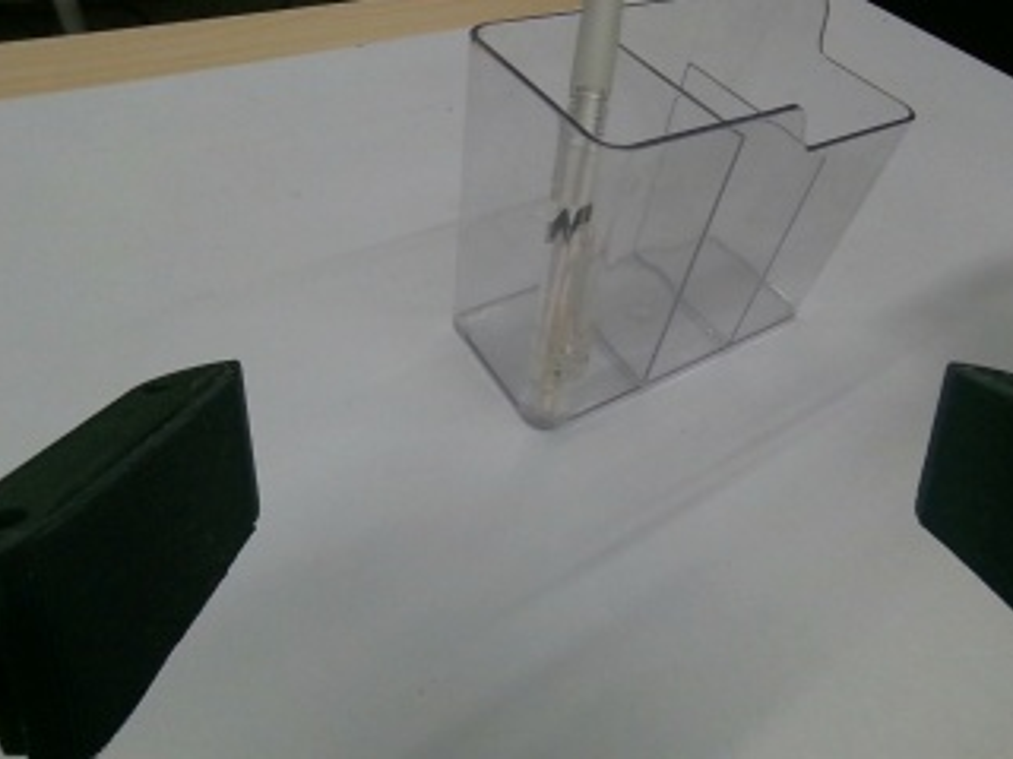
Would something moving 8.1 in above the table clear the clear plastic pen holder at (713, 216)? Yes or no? yes
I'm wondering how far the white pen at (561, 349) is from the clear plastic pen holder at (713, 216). 2.1 in
